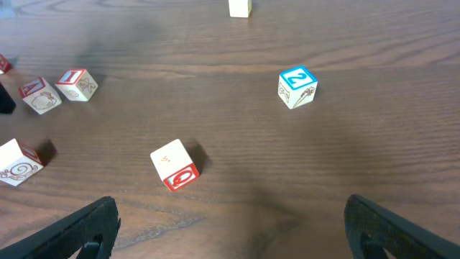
(1) If this photo were flipped left to right, would the swirl drawing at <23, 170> appear to the left or right of the block at <173, 162>?
Solution: right
(2) If this photo were flipped top-to-bottom, would the swirl drawing be to the right or left of the white cube at <297, 83>?
Solution: left
(3) Seen from the wrist camera, if a straight sideways move brings the gripper against the white cube at <297, 83>, which side of the white cube at <297, 83>, left or right, stays untouched?
Solution: right
